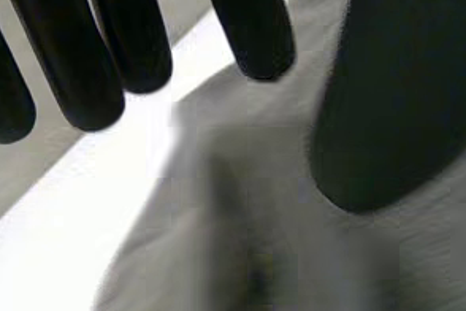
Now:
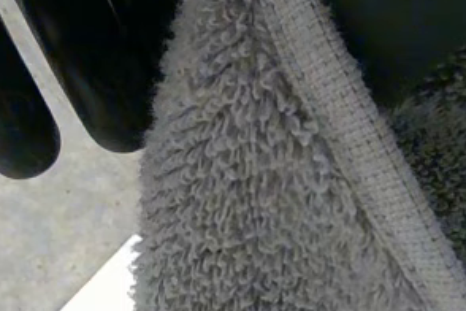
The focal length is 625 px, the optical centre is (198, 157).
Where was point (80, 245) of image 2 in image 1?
[14, 165]
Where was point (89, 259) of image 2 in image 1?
[23, 179]
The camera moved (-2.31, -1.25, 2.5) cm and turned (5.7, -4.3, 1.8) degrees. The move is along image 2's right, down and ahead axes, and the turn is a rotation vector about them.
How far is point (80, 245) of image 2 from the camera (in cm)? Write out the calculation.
Match in image 1: (14, 165)
Lens distortion: small
Without the rotation = (14, 165) rotated by (-5.7, 4.3, -1.8) degrees = (64, 232)
Parallax in x = 64 - 80 = -16 px
Pixels from centre = 64 - 198 = -134 px
Depth = (focal length * move right - pixels from centre * move ahead) / parallax = (625 * (-2.31) - (-134) * 2.5) / (-16) = (-1443.75 - (-335)) / (-16) = -1108.75 / (-16) = 69.3 cm
